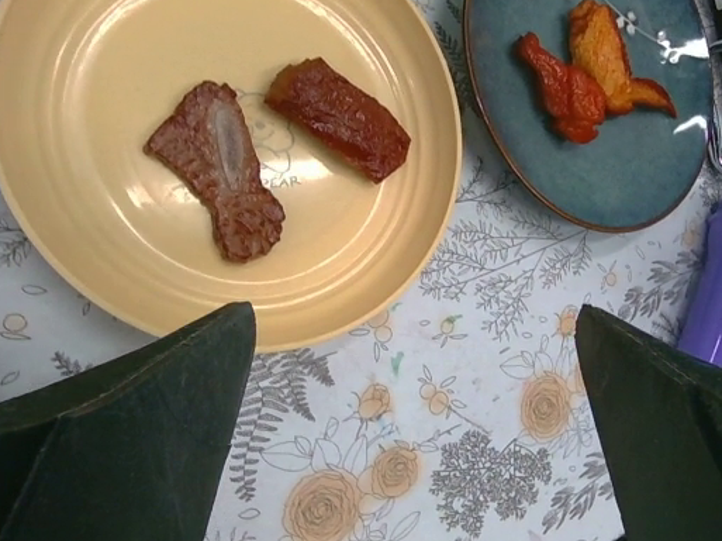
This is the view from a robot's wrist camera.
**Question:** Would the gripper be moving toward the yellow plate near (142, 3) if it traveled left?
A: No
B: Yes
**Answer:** B: Yes

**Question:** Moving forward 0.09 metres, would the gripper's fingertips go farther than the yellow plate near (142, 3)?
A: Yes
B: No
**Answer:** B: No

